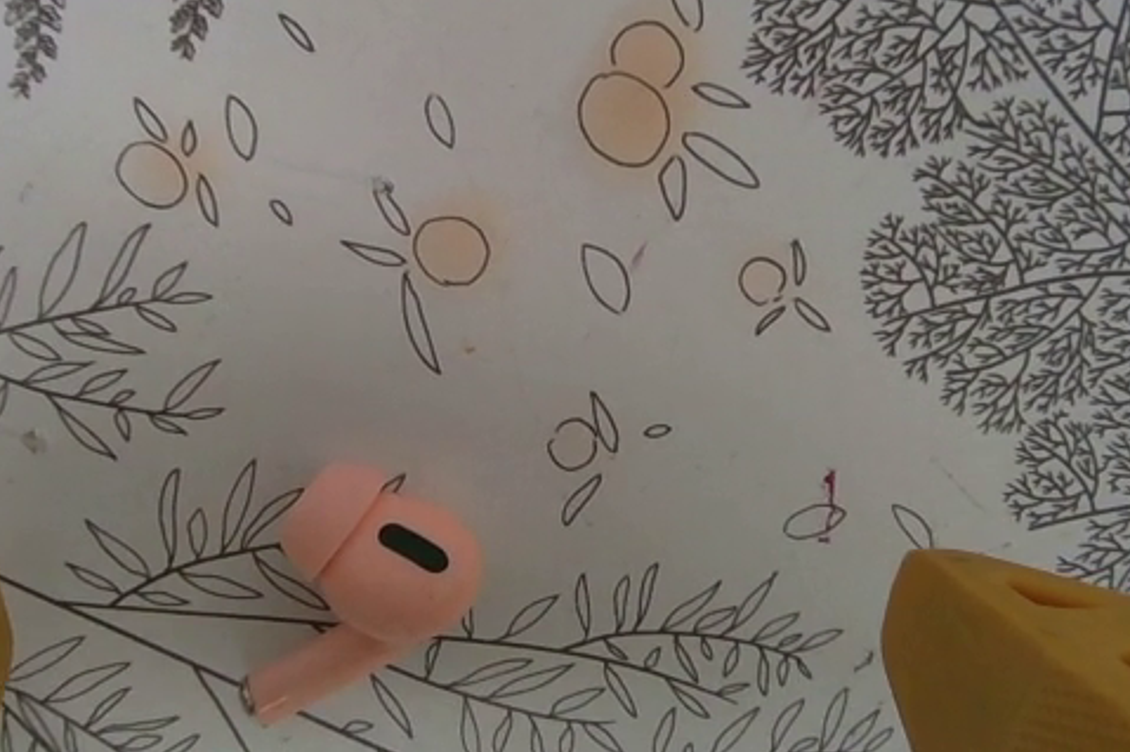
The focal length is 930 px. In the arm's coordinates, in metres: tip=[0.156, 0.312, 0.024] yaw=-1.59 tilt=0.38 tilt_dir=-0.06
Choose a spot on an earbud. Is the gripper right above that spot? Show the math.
Earbud: pixel (395, 562)
Where the gripper would land: (446, 583)
Error right in the image ≈ -0.005 m
Error up in the image ≈ 0.003 m
Image right, in the arm's axes = (cos(yaw), sin(yaw)) = (cos(-1.59), sin(-1.59)) = (-0.019, -1.000)
Image up, in the arm's axes = (-sin(yaw), cos(yaw)) = (1.000, -0.019)
Move = error right · image right + error up · image up = -0.005 · (-0.019, -1.000) + 0.003 · (1.000, -0.019) = (0.003, 0.005) m
Goal = tip + move = (0.156, 0.312) + (0.003, 0.005) = (0.159, 0.317) m
Distance to move = √(0.003² + 0.005²) = 0.006 m
Lined up (within 0.02 m)? 0.006 < 0.02, so yes
